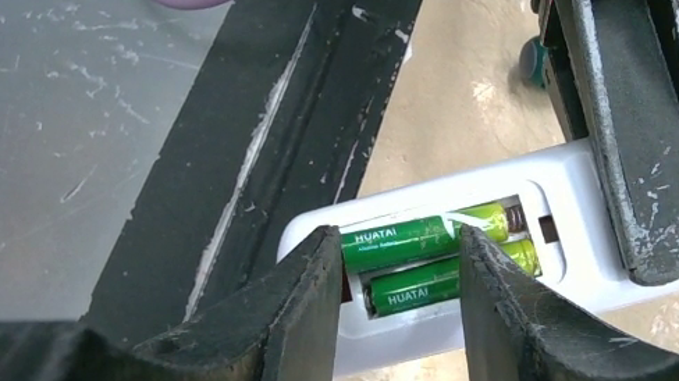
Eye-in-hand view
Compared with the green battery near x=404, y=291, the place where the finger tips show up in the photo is higher.
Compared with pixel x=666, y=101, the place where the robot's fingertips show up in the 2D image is lower.
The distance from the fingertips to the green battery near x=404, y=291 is 0.5 in.
